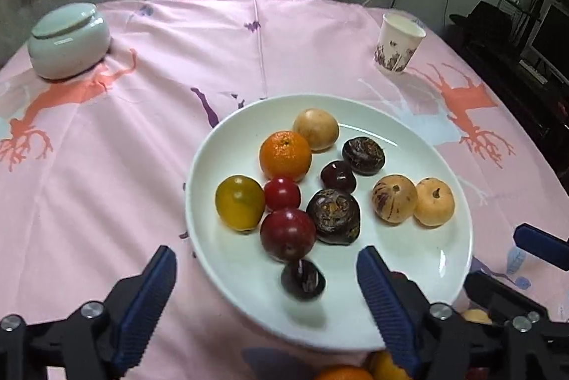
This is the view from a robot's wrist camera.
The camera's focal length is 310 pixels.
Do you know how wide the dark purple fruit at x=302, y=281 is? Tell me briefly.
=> About 2.6 cm across.
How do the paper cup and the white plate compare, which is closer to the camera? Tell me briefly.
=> The white plate is closer.
